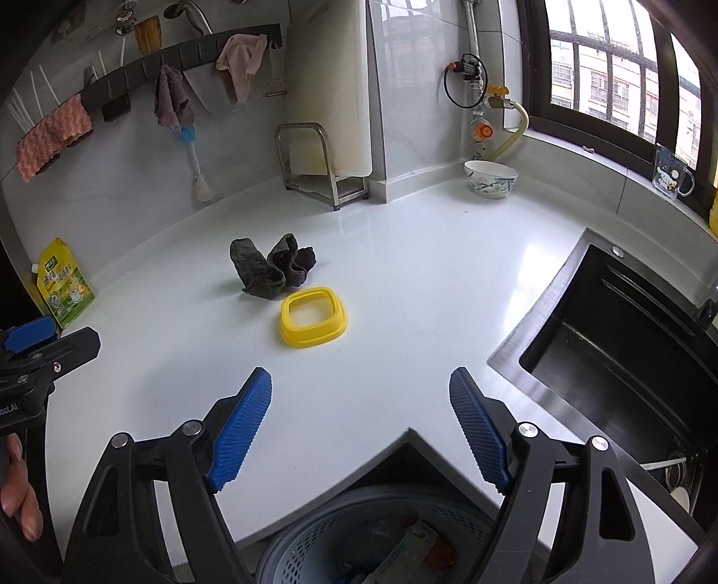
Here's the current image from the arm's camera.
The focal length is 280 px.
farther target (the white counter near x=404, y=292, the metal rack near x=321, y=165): The metal rack.
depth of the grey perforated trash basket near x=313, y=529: 21.6 centimetres.
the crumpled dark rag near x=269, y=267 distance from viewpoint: 29.3 centimetres.
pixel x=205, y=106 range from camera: 37.9 centimetres.
